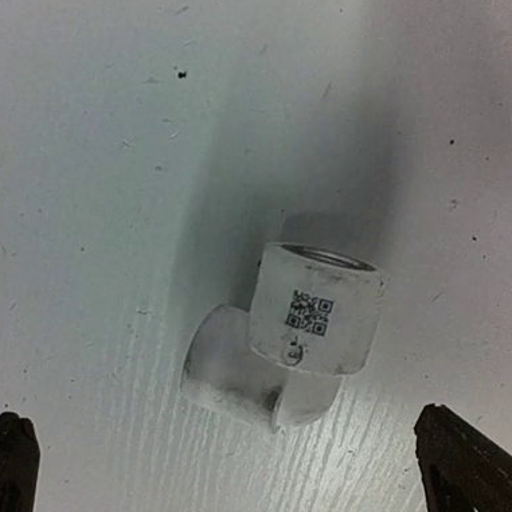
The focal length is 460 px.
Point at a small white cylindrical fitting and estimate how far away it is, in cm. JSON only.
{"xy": [317, 297], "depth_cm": 11.4}
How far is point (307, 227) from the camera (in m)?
0.153
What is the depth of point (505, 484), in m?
0.060
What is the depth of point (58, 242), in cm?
18.9
